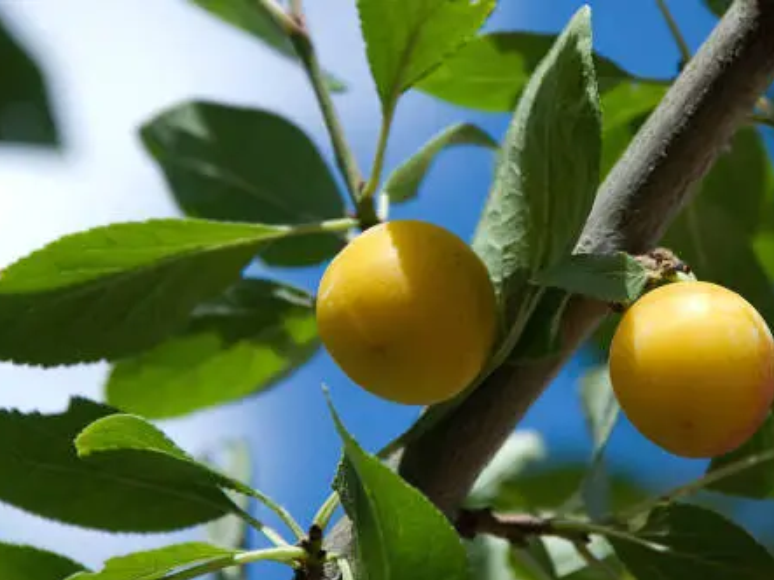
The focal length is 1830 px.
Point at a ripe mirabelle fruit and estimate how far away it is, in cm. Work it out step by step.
Pixel: (407, 311)
Edge pixels: (359, 236), (458, 392)
Span in the image = √((458 - 359)² + (392 - 236)²) = 185 px
Real span ≈ 2.4 cm
Depth = focal length × real span / span in the image = 1830 × 2.4 / 185 = 23.7 cm
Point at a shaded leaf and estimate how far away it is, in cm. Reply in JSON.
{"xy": [105, 289], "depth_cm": 27.6}
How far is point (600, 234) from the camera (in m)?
0.25
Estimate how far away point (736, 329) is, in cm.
23.0
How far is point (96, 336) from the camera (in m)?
0.28
